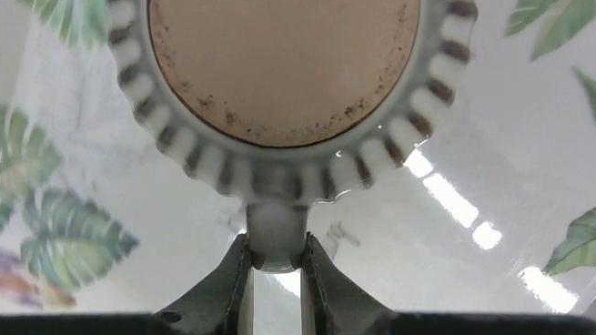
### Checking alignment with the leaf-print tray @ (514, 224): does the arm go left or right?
right

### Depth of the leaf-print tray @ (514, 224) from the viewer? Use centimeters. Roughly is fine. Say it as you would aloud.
seventeen centimetres

